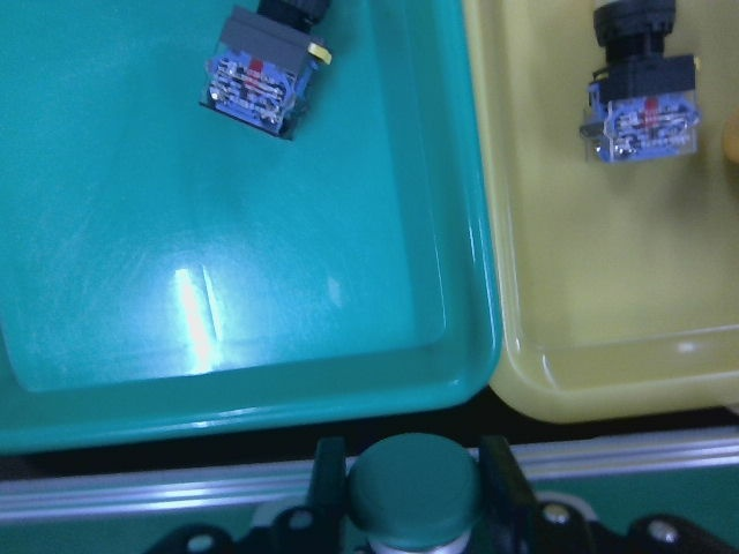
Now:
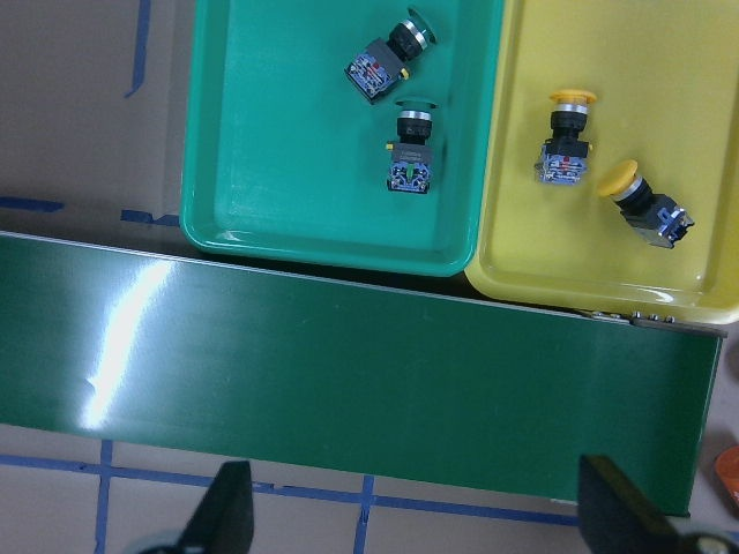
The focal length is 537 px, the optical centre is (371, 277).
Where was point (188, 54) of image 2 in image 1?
out of view
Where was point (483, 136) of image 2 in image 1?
[460, 103]
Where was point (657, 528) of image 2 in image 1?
on the gripper
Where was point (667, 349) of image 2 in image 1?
out of view
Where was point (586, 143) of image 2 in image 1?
[686, 58]
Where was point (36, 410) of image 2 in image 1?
out of view
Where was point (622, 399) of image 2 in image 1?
out of view
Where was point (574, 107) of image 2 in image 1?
out of view
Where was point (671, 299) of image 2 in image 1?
out of view
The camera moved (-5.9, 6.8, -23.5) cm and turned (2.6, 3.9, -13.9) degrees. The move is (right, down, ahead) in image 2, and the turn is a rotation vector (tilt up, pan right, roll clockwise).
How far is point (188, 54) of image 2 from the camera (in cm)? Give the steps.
Match in image 1: out of view, so can't triangulate
Estimated depth ≈ 46.5 cm
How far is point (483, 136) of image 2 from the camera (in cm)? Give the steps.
Match in image 1: (460, 103)
Lens distortion: small
Corrected for the turn = (460, 103) rotated by (-2.6, -3.9, 13.9) degrees = (457, 152)
Shift in x = 457 - 483 = -26 px
Pixels from centre = 457 - 371 = 86 px
Depth = (focal length · move right - pixels from centre · move ahead) / shift = (537 · (-5.9) - 86 · (-23.5)) / (-26) = (-3168.3 - (-2021)) / (-26) = -1147.3 / (-26) = 44.1 cm
